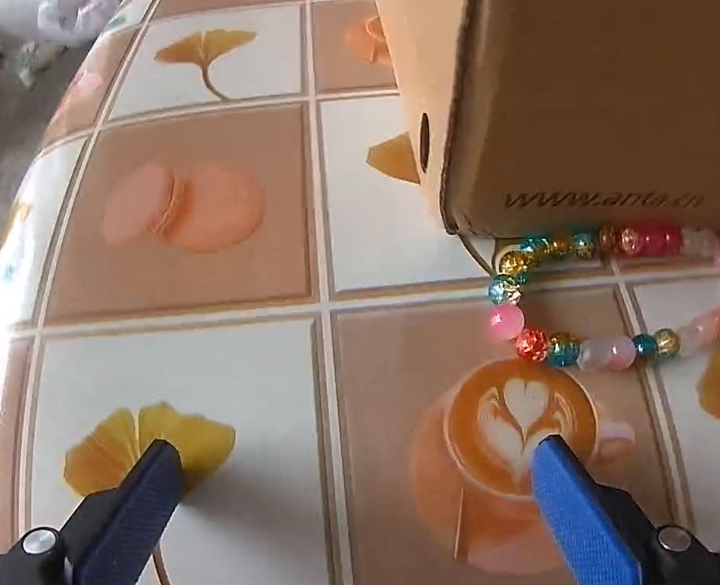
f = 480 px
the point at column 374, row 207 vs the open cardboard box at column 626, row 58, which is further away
The point at column 374, row 207
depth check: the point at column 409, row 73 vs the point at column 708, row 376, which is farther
The point at column 409, row 73
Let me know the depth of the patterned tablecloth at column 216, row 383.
12.7 centimetres
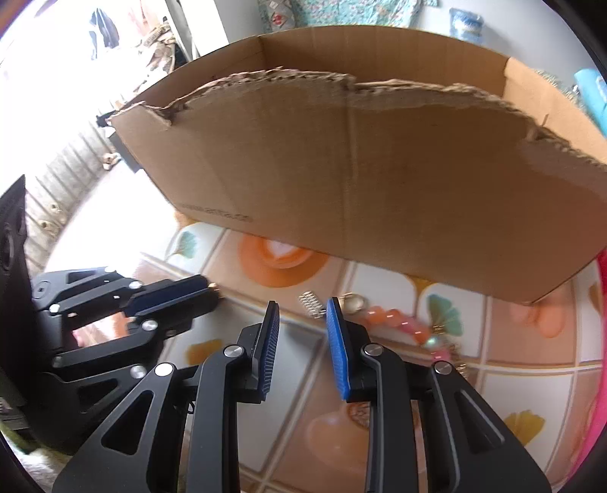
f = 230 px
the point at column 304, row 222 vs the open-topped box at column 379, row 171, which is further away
The point at column 304, row 222
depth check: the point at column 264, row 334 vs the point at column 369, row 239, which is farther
The point at column 369, row 239
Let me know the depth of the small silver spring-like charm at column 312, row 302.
13.4 centimetres
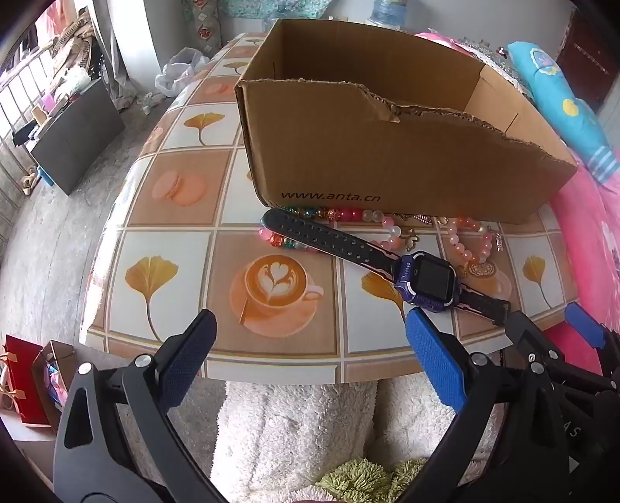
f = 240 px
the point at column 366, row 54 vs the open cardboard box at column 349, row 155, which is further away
The point at column 366, row 54
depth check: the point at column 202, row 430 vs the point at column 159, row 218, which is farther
The point at column 202, row 430
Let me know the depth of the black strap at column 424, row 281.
16.2 centimetres
